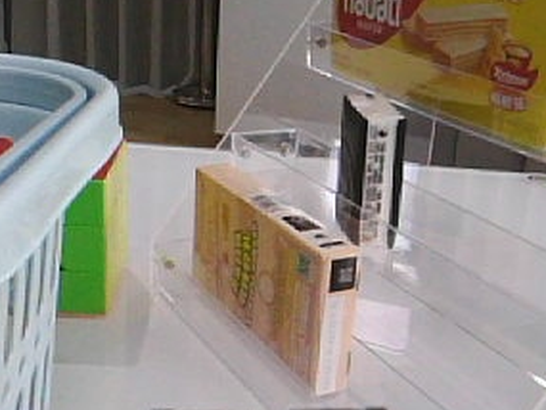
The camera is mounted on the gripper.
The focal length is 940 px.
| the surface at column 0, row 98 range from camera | 0.39 metres |
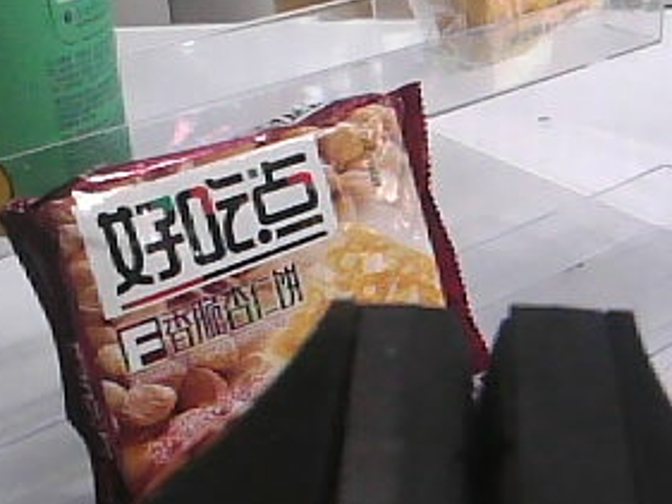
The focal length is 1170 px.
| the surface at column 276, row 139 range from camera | 0.37 metres |
